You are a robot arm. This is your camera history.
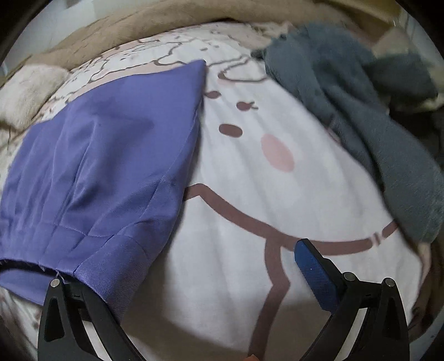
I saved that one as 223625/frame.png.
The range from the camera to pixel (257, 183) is 6 inches.
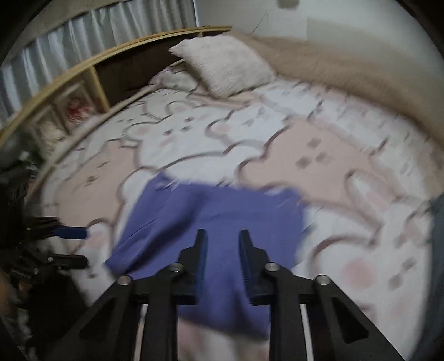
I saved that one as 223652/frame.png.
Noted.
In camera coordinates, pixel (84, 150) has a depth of 17 inches.
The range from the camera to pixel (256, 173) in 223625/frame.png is 6 inches.
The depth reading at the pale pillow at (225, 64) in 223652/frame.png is 21 inches.
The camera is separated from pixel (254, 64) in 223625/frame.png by 10 inches.
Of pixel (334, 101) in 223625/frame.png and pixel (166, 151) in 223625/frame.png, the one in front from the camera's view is pixel (166, 151) in 223625/frame.png.
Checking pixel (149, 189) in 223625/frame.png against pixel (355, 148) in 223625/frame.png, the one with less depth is pixel (149, 189) in 223625/frame.png.
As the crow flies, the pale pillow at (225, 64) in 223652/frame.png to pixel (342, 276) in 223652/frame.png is 29 inches.
